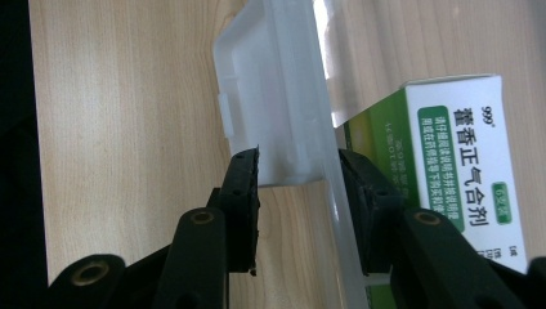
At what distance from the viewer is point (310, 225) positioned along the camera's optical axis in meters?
0.172

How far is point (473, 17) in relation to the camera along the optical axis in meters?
0.183

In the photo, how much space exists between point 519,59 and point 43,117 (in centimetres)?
30.6

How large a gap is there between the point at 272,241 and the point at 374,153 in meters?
0.098

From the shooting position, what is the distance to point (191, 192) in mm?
172

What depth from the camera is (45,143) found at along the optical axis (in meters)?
0.171

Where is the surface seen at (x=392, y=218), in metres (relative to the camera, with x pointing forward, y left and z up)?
(0.069, -0.030, -0.016)

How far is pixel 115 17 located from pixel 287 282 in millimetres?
199

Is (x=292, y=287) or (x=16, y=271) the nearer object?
(x=292, y=287)

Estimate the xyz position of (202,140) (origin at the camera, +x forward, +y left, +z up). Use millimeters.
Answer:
(174, 43, 8)

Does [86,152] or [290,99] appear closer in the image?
[290,99]

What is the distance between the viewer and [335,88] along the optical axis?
178 millimetres

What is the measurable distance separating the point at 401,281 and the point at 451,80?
58 mm

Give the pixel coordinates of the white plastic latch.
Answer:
(274, 104)

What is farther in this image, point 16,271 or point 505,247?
point 16,271

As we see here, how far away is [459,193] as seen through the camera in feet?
0.262

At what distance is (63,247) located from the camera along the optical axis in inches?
6.60

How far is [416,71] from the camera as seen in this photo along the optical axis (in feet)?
0.590
